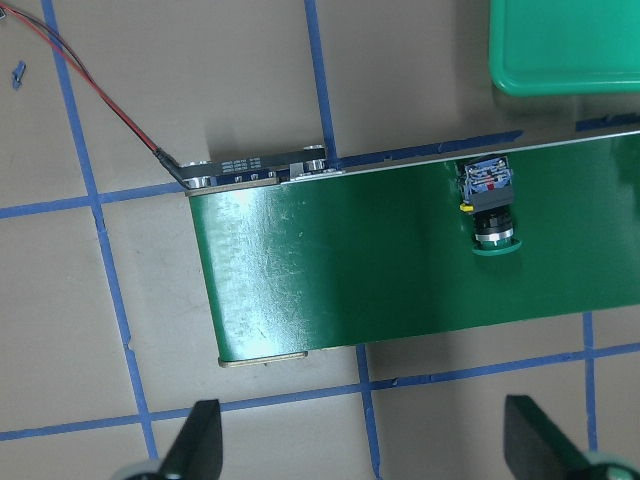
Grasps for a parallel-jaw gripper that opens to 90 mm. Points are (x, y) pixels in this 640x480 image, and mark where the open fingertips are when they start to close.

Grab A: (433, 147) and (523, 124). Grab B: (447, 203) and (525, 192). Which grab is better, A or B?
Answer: B

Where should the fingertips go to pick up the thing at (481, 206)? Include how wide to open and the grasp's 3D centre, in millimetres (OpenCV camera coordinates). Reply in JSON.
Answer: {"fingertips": [[433, 206], [539, 201]], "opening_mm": 89, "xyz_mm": [137, -31, 388]}

